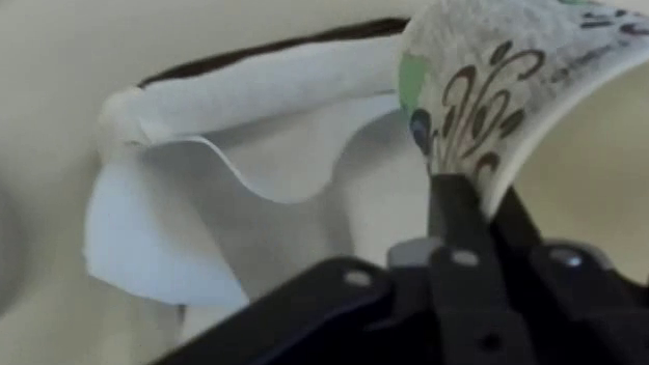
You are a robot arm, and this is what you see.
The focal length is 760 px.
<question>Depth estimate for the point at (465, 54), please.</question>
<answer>Around 195 mm.</answer>
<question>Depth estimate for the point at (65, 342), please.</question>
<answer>Around 452 mm.</answer>
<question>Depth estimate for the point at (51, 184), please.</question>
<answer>Around 402 mm.</answer>
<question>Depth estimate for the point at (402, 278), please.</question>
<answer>Around 130 mm.</answer>
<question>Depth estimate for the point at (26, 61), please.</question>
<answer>Around 369 mm.</answer>
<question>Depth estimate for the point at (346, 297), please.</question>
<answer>Around 115 mm.</answer>
